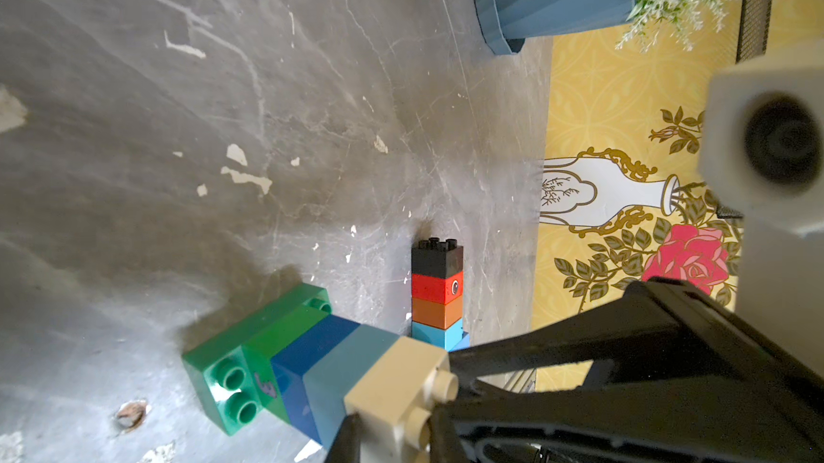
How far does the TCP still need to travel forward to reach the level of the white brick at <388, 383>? 1.0cm.
